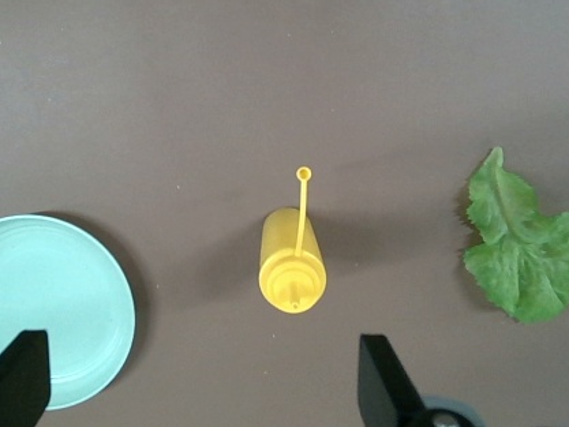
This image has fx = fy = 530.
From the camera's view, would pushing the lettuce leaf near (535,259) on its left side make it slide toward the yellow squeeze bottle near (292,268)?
no
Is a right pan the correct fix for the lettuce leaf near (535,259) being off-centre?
yes
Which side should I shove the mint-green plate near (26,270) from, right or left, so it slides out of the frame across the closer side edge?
right
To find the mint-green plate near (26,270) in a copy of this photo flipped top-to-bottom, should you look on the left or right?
left
